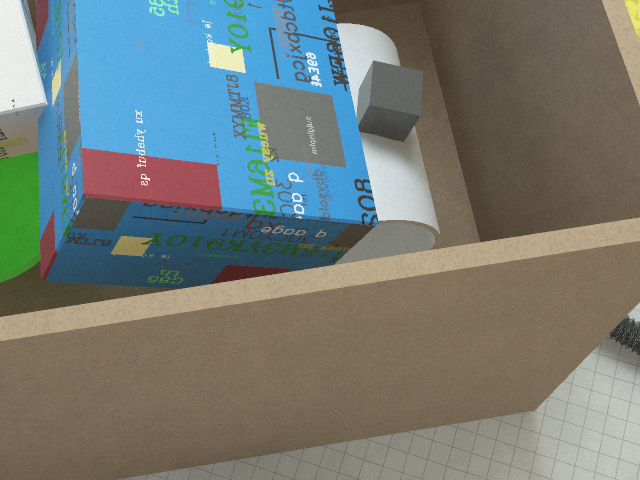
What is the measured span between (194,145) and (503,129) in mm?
178

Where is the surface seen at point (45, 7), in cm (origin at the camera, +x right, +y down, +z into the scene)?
(-9.6, -8.1, 30.1)

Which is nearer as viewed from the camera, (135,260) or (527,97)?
(135,260)

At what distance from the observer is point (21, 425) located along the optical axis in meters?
0.298

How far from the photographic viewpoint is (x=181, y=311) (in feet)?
0.725

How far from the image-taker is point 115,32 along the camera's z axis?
25.9 centimetres

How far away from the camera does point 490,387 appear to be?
36.3 cm

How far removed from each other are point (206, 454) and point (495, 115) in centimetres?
20.4

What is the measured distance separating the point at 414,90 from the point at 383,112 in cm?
1.8

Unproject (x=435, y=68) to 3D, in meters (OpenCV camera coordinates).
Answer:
(0.068, -0.101, 0.507)

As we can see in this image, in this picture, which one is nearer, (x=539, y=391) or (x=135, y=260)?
(x=135, y=260)

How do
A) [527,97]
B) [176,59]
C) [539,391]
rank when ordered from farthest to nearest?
1. [539,391]
2. [527,97]
3. [176,59]

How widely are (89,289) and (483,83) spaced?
0.747ft

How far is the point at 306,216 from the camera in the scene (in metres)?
0.260

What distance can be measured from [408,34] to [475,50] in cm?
11.3

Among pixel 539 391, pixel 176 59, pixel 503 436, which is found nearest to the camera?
pixel 176 59

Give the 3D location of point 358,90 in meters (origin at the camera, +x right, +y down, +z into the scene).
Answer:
(0.019, -0.072, 0.416)

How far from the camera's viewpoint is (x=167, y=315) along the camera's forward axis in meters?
0.221

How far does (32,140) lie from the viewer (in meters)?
0.324

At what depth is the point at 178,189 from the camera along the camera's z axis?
243 millimetres

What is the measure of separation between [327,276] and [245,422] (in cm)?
14.5

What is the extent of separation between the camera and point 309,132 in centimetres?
27.7
